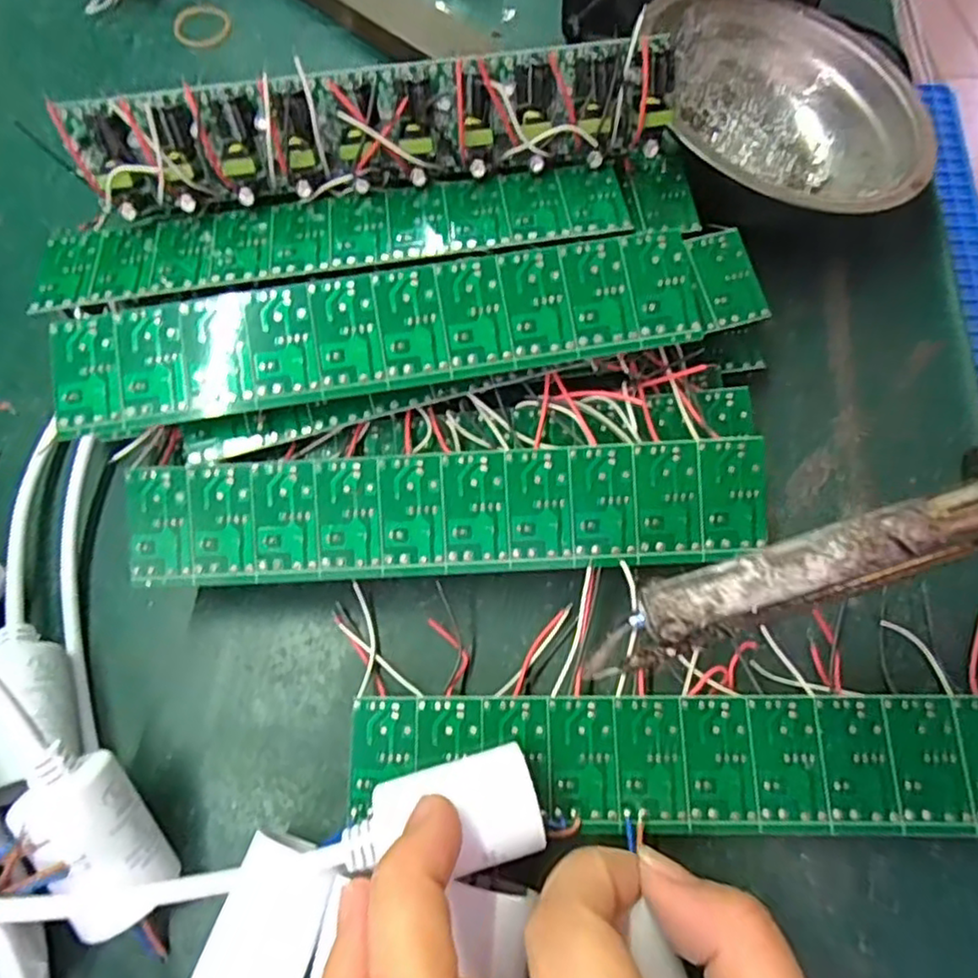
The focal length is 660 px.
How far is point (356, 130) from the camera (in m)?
0.211
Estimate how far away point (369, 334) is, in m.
0.209
